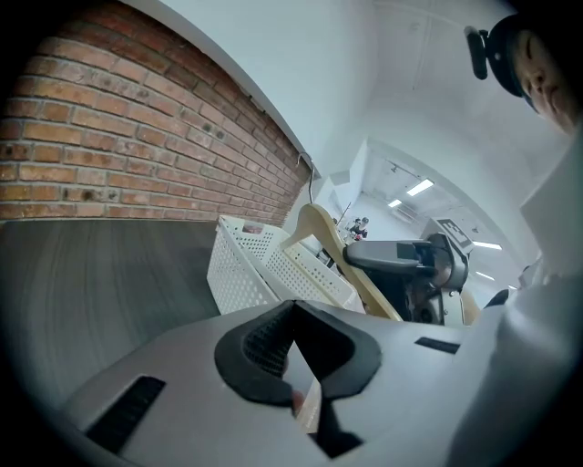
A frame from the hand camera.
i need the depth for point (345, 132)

From where the picture was taken, point (345, 132) is about 121.6 centimetres away.

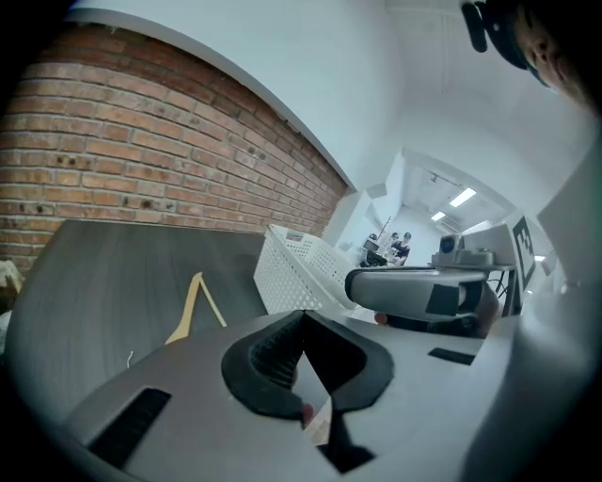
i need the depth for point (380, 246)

From where the picture was taken, point (380, 246) is about 241.0 centimetres away.

